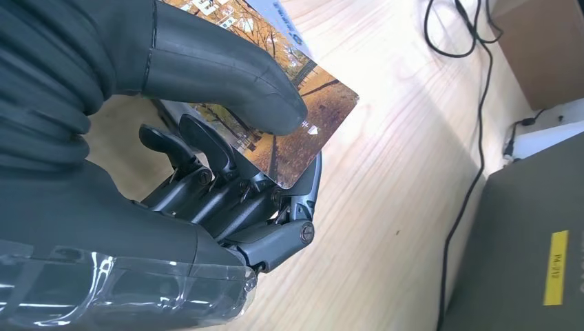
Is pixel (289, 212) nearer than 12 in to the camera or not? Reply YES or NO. YES
